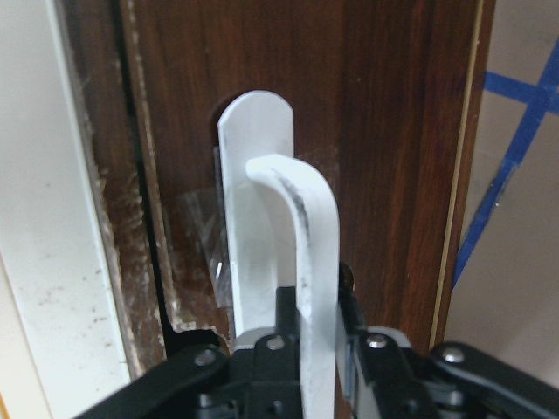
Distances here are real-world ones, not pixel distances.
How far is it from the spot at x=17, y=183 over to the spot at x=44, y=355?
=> 5.9 cm.
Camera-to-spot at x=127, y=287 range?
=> 13.7 cm.
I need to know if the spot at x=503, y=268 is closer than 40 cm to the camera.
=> Yes.
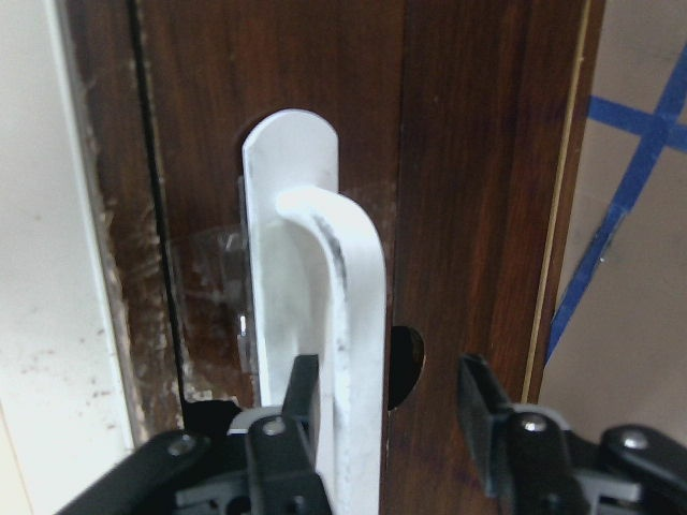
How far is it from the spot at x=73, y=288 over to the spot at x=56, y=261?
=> 0.8 cm.
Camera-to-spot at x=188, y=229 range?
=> 13.0 cm.
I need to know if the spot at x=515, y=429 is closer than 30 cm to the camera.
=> Yes.
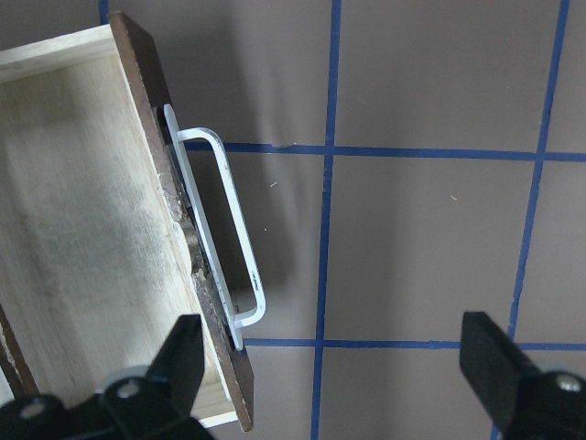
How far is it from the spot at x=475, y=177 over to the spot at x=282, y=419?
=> 38.4 cm.
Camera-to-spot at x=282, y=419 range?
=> 55.3 cm.
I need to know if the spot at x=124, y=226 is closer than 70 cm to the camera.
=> Yes.
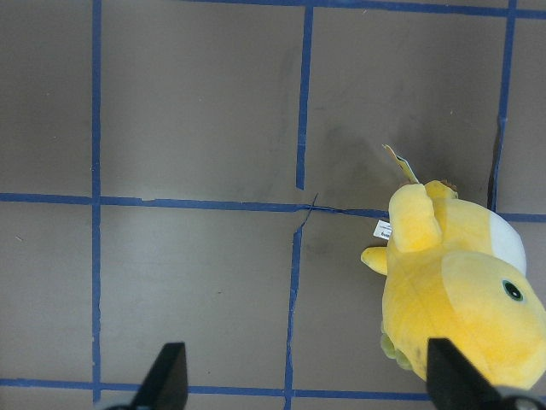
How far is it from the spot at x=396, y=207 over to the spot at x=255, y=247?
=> 18.5 cm.
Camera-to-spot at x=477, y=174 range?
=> 46.5 cm.
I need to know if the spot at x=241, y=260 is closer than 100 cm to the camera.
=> Yes.
